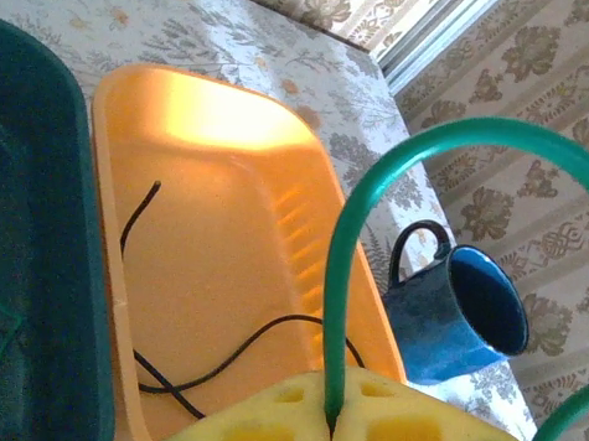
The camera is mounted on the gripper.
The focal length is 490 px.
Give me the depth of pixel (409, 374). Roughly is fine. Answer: Looks like 36 cm.
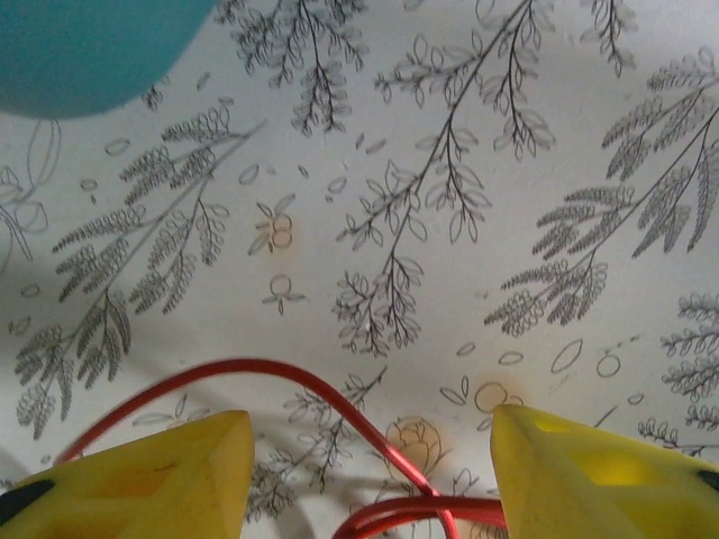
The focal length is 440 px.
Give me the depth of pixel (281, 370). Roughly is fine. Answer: Looks like 12 cm.
